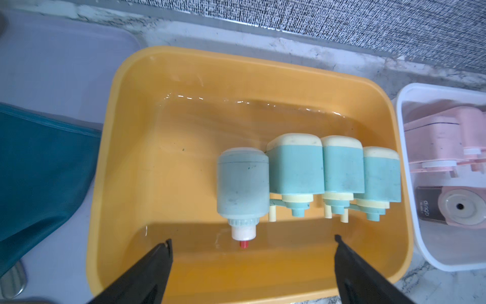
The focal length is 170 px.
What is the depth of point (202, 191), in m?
0.231
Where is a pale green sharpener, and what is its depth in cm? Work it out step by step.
Pixel: (242, 184)
Edge pixels: (217, 197), (269, 197)
Apparent span = 269 − 217 = 52 px
Physical span ≈ 5.0 cm
Distance = focal length × physical span ÷ apparent span = 170 × 5.0 ÷ 52 = 16.3 cm
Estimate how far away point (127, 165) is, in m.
0.186
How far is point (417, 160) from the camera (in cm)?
25.8
